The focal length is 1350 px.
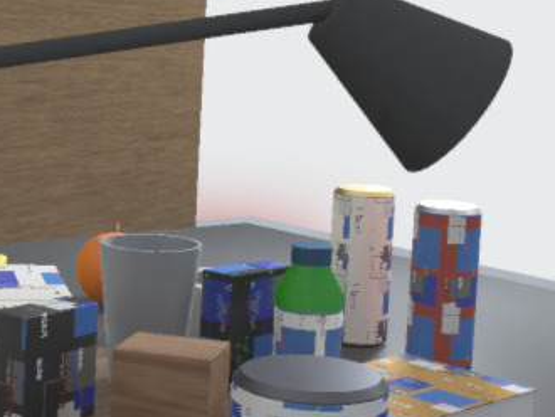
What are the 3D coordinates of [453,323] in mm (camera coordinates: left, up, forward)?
(-137, -90, 1070)

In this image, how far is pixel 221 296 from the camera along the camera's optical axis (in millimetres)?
991

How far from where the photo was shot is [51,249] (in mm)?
1529

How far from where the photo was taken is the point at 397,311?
1.31 meters

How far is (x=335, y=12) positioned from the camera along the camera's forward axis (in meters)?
0.72

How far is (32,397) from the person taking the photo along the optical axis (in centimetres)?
86.5

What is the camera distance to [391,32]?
0.72m

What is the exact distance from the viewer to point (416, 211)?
1.08m

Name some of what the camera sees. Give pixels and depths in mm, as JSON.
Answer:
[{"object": "bottle", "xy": [308, 305], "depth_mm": 969}, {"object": "cup", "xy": [147, 285], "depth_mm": 965}]

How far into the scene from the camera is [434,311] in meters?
1.07

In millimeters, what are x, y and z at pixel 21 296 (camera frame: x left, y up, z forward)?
(187, -65, 984)
